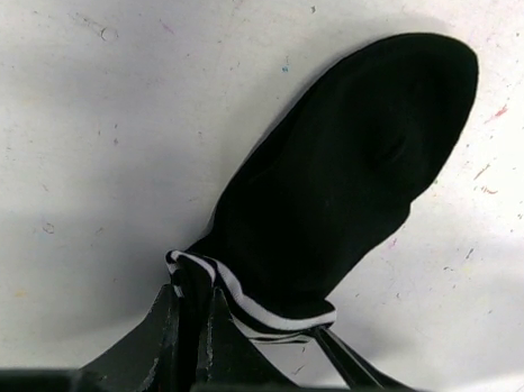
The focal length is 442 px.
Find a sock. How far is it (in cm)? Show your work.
Position in the image: (343, 191)
Opposite edges: (243, 288), (452, 38)
Size in pixels = √((452 − 243)² + (288 − 38)²) = 326 px
Real size ≈ 10.9 cm
Distance = focal length × real size ÷ size in pixels = 442 × 10.9 ÷ 326 = 14.8 cm
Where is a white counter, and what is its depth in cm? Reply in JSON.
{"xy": [27, 107], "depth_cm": 10.7}
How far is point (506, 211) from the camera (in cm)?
22.3
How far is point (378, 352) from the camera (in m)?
0.245
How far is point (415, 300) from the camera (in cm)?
23.3
